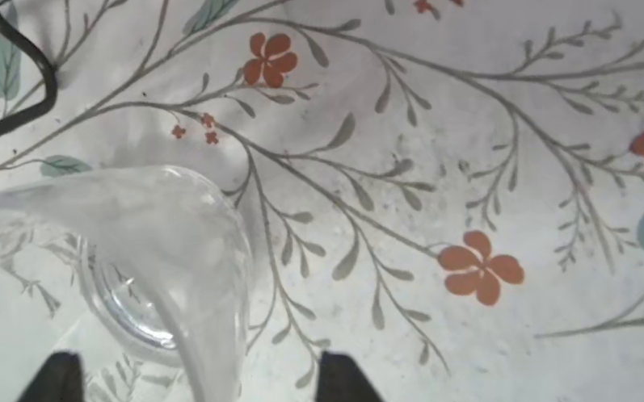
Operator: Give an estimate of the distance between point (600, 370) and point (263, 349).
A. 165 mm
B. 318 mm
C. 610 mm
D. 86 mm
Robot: D
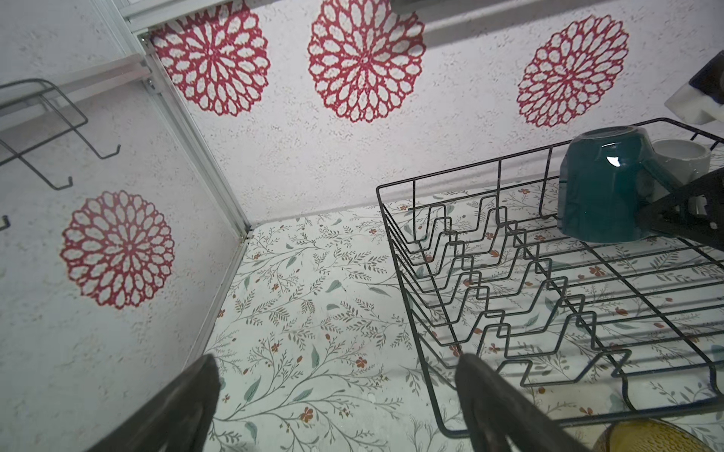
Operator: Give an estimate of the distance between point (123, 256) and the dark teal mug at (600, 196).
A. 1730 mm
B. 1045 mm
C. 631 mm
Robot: C
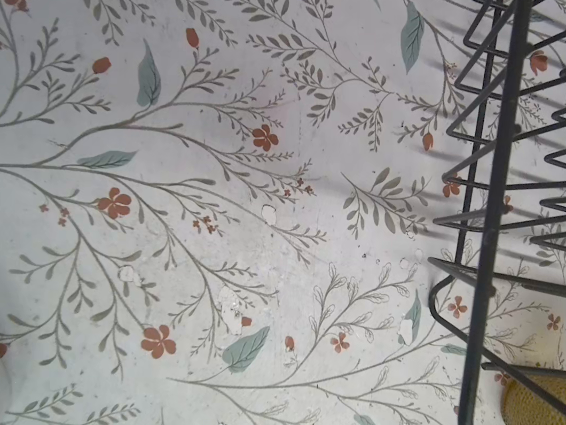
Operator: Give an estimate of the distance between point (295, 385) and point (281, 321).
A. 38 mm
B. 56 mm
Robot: A
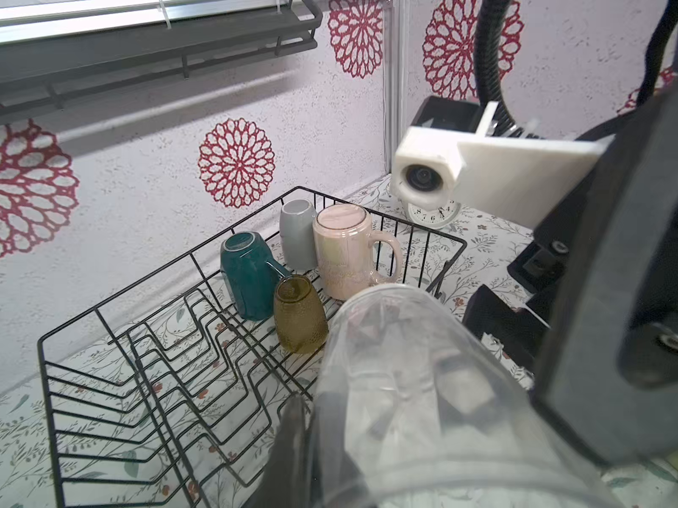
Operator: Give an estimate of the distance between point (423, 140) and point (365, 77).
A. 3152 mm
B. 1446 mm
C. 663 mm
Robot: C
